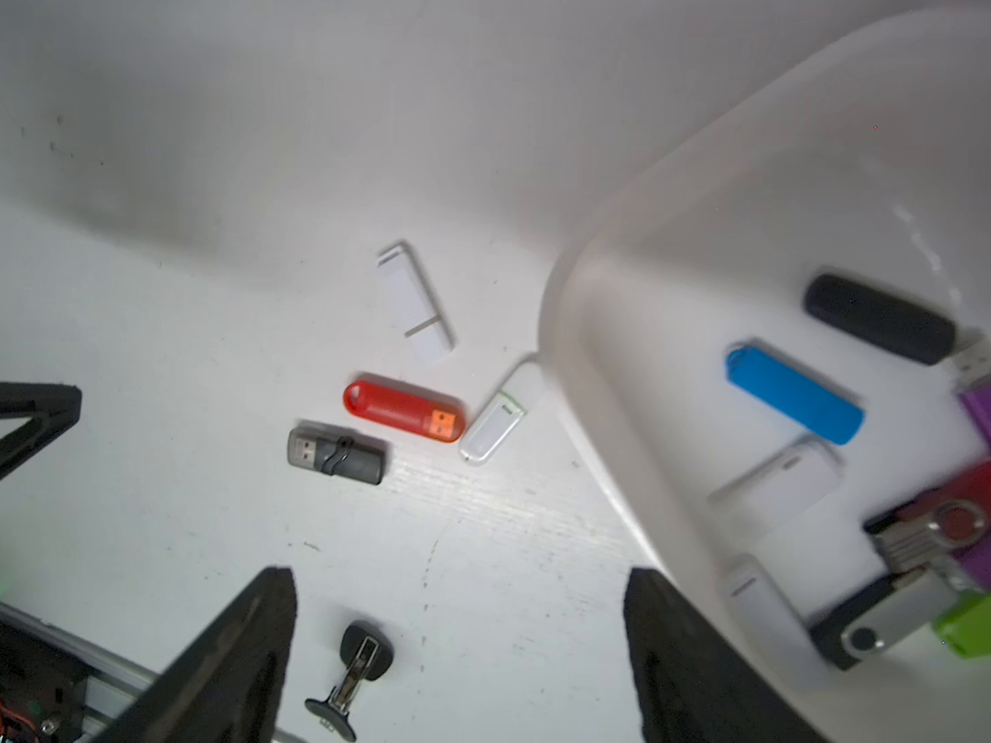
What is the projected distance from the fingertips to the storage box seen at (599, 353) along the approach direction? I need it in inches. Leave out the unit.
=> 4.8
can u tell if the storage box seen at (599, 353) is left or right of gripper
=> right
